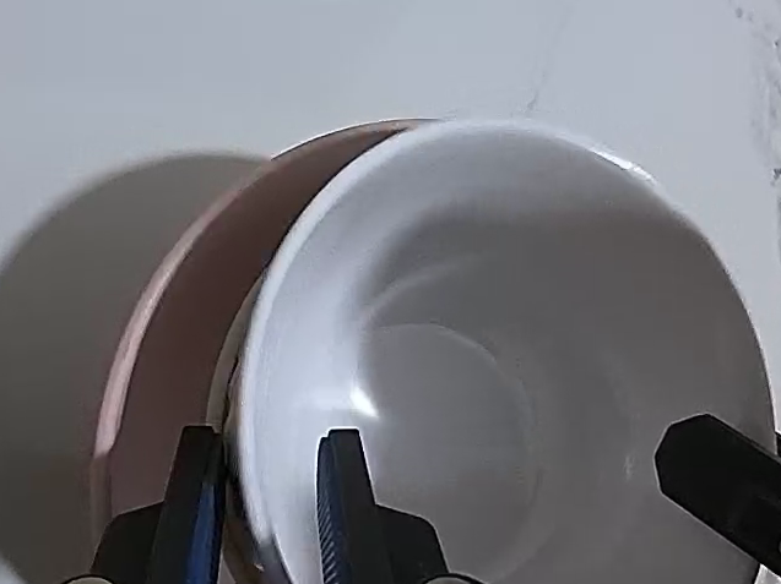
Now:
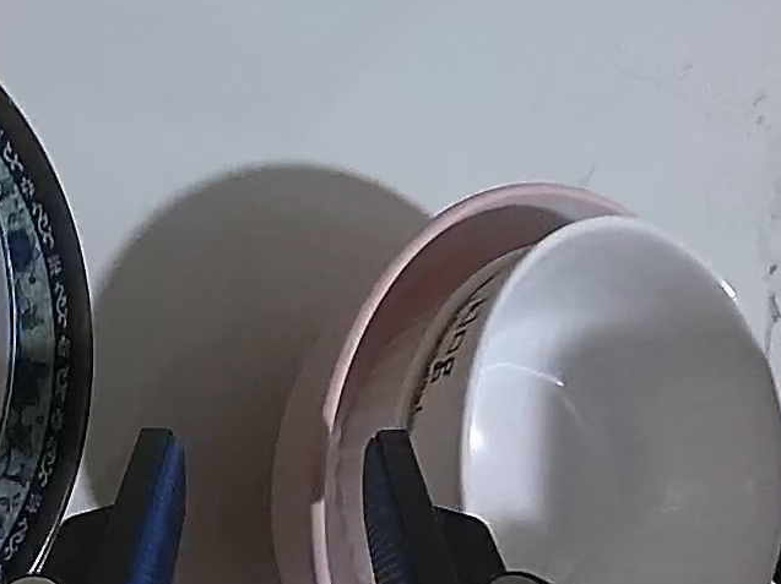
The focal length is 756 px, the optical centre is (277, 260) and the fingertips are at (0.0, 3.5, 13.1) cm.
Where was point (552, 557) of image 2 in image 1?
[511, 544]
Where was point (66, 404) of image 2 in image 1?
out of view
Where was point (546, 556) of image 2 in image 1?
[505, 544]
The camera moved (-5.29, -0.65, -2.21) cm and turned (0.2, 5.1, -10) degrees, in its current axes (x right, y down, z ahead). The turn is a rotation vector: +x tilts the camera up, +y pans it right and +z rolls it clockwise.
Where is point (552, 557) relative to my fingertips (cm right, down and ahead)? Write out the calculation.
In image 1: (511, 544)
Lens distortion: too large to triangulate
Depth by eye ~ 19.0 cm
Right of the camera ~ 7.7 cm
Down from the camera ~ 8.3 cm
Offset = (right, down, depth) - fingertips = (7.7, 8.3, 19.0) - (0.0, 3.5, 13.1) = (7.7, 4.8, 5.9) cm
Between the fingers? no
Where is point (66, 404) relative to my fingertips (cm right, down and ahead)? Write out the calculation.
In image 1: out of view, so can't triangulate
Depth by eye ~ 17.1 cm
Right of the camera ~ -5.0 cm
Down from the camera ~ 3.4 cm
Offset = (right, down, depth) - fingertips = (-5.0, 3.4, 17.1) - (0.0, 3.5, 13.1) = (-5.0, -0.1, 4.0) cm
Between the fingers? no
